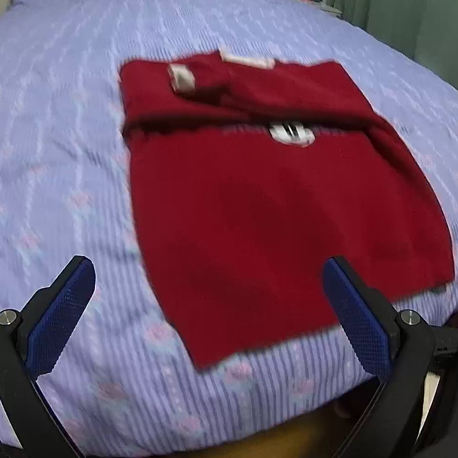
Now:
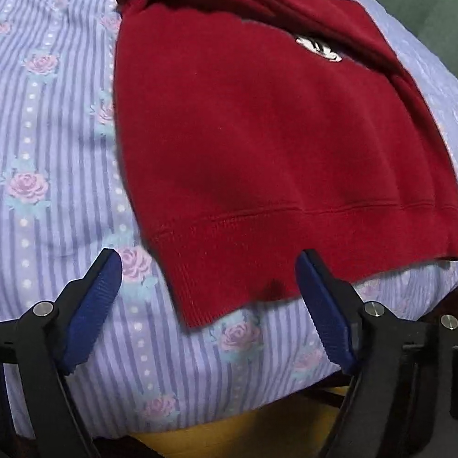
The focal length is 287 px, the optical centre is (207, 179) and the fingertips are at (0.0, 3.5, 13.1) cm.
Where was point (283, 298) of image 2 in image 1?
[267, 344]
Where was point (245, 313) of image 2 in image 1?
[240, 357]
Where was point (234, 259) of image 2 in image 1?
[226, 323]
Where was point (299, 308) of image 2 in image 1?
[281, 350]
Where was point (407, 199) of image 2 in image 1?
[381, 254]
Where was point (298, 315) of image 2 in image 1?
[281, 355]
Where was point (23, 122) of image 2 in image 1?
[76, 248]
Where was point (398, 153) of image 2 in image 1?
[372, 213]
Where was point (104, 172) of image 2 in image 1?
[136, 277]
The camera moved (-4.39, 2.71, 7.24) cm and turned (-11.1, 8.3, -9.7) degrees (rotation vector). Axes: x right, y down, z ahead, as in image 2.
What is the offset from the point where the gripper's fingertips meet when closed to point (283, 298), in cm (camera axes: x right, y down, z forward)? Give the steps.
Match in image 1: (267, 344)
Lens distortion: large, but it has little effect on this depth
Corrected for the turn = (267, 344) rotated by (11.1, -8.3, 9.7) degrees = (200, 279)
Shift in x = 200 - 283 = -83 px
Pixels from centre = 200 - 207 = -7 px
Depth = (focal length * move right - pixels from centre * move ahead) / shift = (287 * (-4.39) - (-7) * 7.24) / (-83) = (-1259.93 - (-50.68)) / (-83) = -1209.25 / (-83) = 14.6 cm
Right of the camera: about 4.2 cm
Down from the camera: about 6.7 cm
Offset = (right, down, depth) - fingertips = (4.2, 6.7, 14.6) - (0.0, 3.5, 13.1) = (4.2, 3.2, 1.5) cm
Would the fingertips close on that exact spot? no
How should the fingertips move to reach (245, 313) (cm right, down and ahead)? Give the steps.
Match in image 1: (240, 357)
Lens distortion: large, but it has little effect on this depth
Corrected for the turn = (240, 357) rotated by (11.1, -8.3, 9.7) degrees = (174, 287)
Shift in x = 174 - 245 = -71 px
Pixels from centre = 174 - 207 = -33 px
Depth = (focal length * move right - pixels from centre * move ahead) / shift = (287 * (-4.39) - (-33) * 7.24) / (-71) = (-1259.93 - (-238.92)) / (-71) = -1021.01 / (-71) = 14.4 cm
Right of the camera: about 2.0 cm
Down from the camera: about 7.4 cm
Offset = (right, down, depth) - fingertips = (2.0, 7.4, 14.4) - (0.0, 3.5, 13.1) = (2.0, 3.9, 1.3) cm
Would the fingertips close on that exact spot? no
